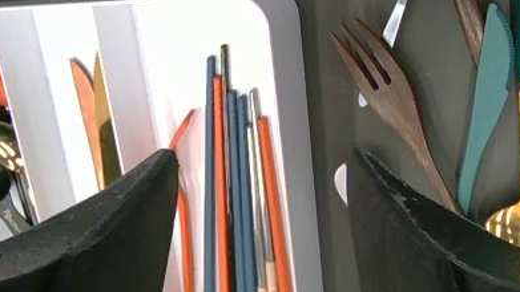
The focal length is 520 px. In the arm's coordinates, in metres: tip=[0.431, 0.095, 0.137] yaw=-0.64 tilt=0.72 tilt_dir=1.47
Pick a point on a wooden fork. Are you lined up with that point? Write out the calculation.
Wooden fork: at (382, 80)
Going straight down, the gripper lands at: (359, 74)
Gap right in the picture ~ 0.011 m
Gap up in the picture ~ -0.001 m
Picture right, in the arm's axes = (cos(yaw), sin(yaw)) = (cos(-0.64), sin(-0.64)) = (0.802, -0.597)
Picture up, in the arm's axes = (-sin(yaw), cos(yaw)) = (0.597, 0.802)
Move = gap right * picture right + gap up * picture up = 0.011 * (0.802, -0.597) + (-0.001) * (0.597, 0.802) = (0.008, -0.007) m
New position = tip + move = (0.431, 0.095) + (0.008, -0.007) = (0.439, 0.088) m
Length of the move = sqrt(0.008**2 + (-0.007)**2) = 0.011 m
Lined up (within 0.02 m)? 0.011 < 0.02, so yes
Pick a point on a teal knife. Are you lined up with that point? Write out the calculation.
Teal knife: at (494, 80)
Going straight down, the gripper lands at: (359, 74)
Gap right in the picture ~ 0.059 m
Gap up in the picture ~ 0.005 m
Picture right, in the arm's axes = (cos(yaw), sin(yaw)) = (cos(-0.64), sin(-0.64)) = (0.802, -0.597)
Picture up, in the arm's axes = (-sin(yaw), cos(yaw)) = (0.597, 0.802)
Move = gap right * picture right + gap up * picture up = 0.059 * (0.802, -0.597) + 0.005 * (0.597, 0.802) = (0.050, -0.031) m
New position = tip + move = (0.431, 0.095) + (0.050, -0.031) = (0.481, 0.064) m
Length of the move = sqrt(0.050**2 + (-0.031)**2) = 0.059 m
Lined up (within 0.02 m)? 0.059 >= 0.02, so no
